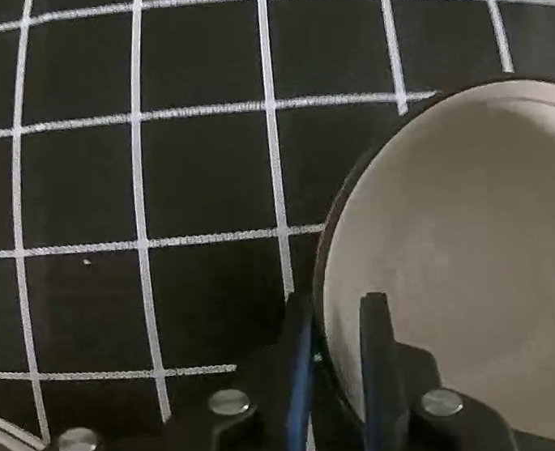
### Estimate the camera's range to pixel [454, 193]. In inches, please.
5.4 inches

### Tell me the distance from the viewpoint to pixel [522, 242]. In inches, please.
5.4 inches

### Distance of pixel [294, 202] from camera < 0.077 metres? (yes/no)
no

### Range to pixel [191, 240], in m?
0.175 metres

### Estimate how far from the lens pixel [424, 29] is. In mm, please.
185 millimetres

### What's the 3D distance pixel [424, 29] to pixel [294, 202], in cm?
9.0 centimetres

